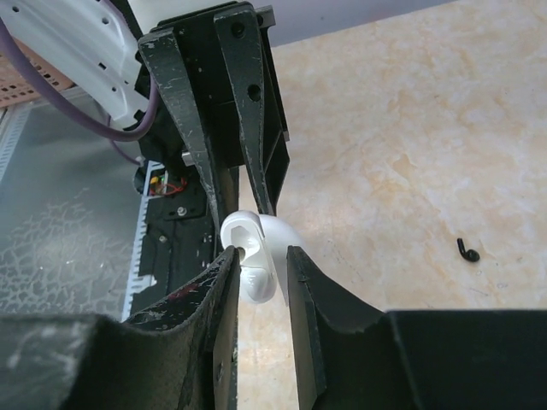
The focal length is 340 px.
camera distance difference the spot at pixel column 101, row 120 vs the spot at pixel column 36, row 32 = 34.3 centimeters
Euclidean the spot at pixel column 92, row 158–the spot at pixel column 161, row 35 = 54.2 centimeters
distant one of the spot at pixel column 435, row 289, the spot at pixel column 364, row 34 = the spot at pixel column 364, row 34
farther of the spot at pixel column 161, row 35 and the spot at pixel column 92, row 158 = the spot at pixel column 92, row 158
